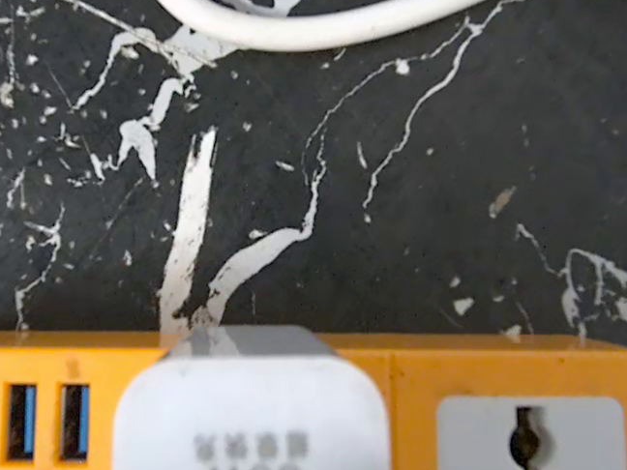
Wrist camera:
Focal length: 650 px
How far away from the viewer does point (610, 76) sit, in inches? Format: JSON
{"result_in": 5.9}

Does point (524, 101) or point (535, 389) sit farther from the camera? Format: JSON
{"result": "point (524, 101)"}

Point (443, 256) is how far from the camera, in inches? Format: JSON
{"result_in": 5.7}

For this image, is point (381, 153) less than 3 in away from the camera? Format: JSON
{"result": false}

